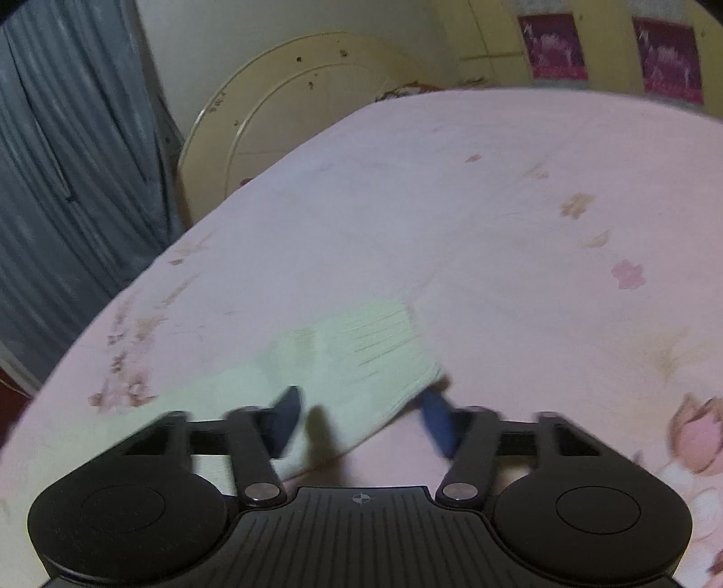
Q: Quick one: depth of the spot at pixel [115, 316] in mm?
A: 406 mm.
Q: Quick one: depth of the spot at pixel [623, 164] in mm?
A: 198 mm.
Q: Quick one: depth of the spot at pixel [604, 77] in mm?
A: 1123 mm.
